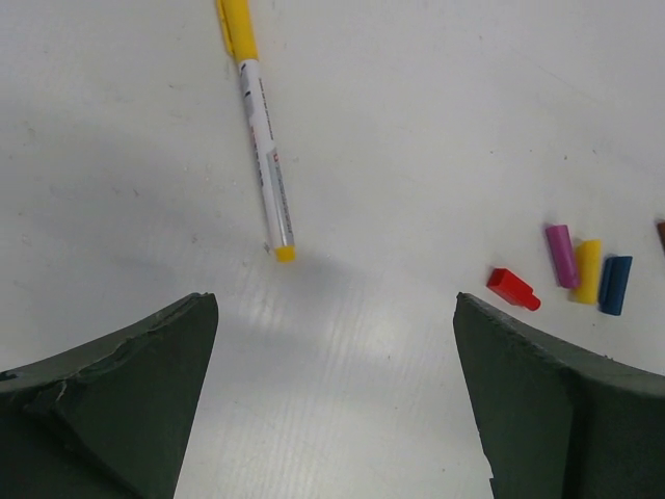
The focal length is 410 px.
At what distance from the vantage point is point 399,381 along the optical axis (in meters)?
0.23

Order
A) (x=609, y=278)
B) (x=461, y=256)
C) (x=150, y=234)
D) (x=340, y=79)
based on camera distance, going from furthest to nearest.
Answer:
(x=609, y=278) → (x=461, y=256) → (x=340, y=79) → (x=150, y=234)

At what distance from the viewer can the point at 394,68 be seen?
0.23 m

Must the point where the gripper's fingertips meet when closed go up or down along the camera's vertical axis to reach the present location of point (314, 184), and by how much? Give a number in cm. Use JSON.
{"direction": "up", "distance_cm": 5.4}

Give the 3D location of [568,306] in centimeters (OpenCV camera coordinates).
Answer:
(15.6, 3.5, 26.7)

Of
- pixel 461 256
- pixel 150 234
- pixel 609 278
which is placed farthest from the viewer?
pixel 609 278

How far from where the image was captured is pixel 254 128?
0.660 ft

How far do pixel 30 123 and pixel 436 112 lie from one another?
20.5 centimetres

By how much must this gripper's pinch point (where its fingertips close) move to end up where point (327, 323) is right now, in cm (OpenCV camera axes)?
(-0.3, 1.9, 6.4)

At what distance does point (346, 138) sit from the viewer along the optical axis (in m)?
0.22

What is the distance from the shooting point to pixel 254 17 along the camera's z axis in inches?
8.14

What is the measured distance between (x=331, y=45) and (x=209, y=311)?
16.0 centimetres

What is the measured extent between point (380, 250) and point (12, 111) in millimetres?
181

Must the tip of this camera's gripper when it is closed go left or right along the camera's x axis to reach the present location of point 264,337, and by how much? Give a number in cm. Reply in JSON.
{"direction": "left", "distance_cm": 3.4}

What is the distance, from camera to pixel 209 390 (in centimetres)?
19.4

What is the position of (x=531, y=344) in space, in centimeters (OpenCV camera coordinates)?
(4.6, 2.1, 9.4)

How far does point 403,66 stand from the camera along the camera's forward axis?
0.23 m

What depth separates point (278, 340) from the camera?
20.5cm

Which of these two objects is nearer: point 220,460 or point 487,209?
point 220,460

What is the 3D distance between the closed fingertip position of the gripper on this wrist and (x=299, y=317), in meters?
0.06

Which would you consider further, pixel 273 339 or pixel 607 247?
pixel 607 247

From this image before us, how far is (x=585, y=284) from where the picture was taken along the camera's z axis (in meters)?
0.26

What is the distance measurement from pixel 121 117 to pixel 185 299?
106 mm

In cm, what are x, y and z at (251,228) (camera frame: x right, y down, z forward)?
(-4.0, -1.3, 20.3)

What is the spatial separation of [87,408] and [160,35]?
181mm

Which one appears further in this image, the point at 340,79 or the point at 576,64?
the point at 576,64

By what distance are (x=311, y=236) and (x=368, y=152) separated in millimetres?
57
